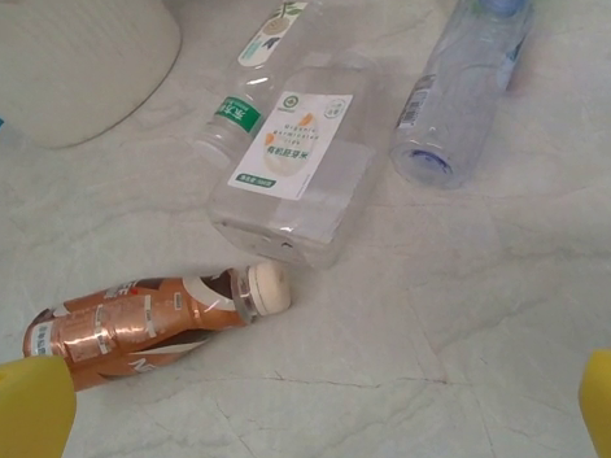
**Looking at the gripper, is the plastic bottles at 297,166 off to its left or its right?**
left

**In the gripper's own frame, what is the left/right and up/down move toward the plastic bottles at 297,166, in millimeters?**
15mm to the left, 60mm down

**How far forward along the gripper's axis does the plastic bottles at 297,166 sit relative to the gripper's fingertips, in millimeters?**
~231mm

